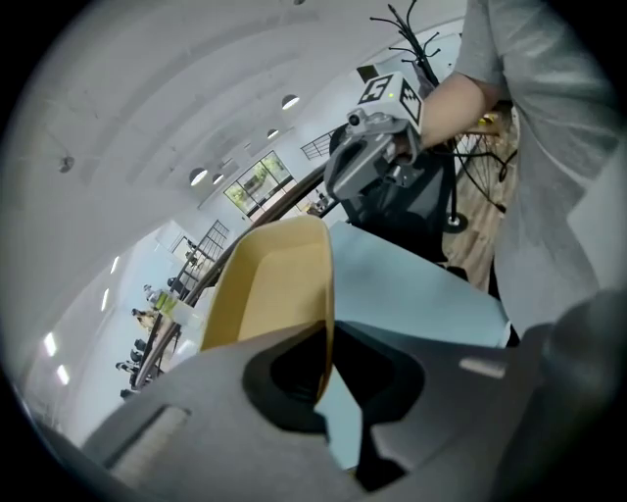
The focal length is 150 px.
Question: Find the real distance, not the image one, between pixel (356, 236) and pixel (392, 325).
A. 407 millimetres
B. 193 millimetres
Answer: A. 407 millimetres

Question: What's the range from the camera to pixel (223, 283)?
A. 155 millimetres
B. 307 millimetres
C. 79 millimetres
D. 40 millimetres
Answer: A. 155 millimetres

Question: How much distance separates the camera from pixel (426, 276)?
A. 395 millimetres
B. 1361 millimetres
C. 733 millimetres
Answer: A. 395 millimetres

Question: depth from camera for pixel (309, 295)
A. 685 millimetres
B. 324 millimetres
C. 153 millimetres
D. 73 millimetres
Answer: C. 153 millimetres

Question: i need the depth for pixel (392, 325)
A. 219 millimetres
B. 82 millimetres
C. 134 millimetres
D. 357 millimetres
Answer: D. 357 millimetres

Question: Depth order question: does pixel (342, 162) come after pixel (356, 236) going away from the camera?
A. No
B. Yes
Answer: A. No

